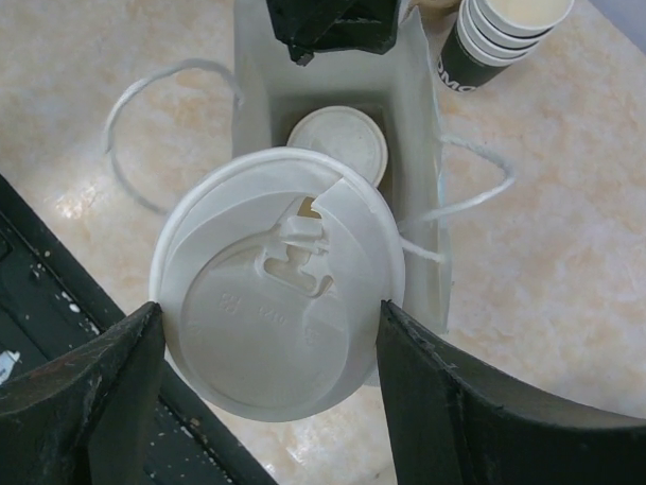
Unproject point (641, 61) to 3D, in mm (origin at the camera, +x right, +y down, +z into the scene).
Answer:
(411, -236, 627)

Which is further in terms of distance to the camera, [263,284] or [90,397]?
[263,284]

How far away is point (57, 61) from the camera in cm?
53.2

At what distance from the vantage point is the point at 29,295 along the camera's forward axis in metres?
0.491

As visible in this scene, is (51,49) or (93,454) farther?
(51,49)

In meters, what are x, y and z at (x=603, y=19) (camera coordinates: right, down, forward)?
(0.365, -0.292, 0.629)

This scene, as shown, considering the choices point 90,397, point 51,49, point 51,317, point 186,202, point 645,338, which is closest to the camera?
point 90,397

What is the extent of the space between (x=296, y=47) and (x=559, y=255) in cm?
47.2

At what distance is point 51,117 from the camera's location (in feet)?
1.716

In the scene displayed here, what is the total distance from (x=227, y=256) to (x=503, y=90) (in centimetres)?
55.9

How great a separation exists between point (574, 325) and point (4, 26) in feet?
2.565

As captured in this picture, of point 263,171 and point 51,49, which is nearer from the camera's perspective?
point 263,171

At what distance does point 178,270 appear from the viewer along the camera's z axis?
13.7 centimetres

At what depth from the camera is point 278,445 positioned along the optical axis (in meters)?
0.509

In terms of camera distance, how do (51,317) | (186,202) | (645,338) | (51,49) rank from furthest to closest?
(645,338) → (51,49) → (51,317) → (186,202)

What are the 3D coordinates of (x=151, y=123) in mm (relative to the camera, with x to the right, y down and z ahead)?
(-208, -143, 537)

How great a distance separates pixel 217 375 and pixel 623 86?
0.678 metres

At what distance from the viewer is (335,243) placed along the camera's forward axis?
0.142 m

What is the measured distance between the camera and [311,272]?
5.71 inches

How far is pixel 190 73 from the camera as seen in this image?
551mm

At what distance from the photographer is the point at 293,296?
145mm

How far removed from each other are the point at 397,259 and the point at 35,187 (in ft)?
1.700

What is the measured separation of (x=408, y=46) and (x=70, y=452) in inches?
12.82
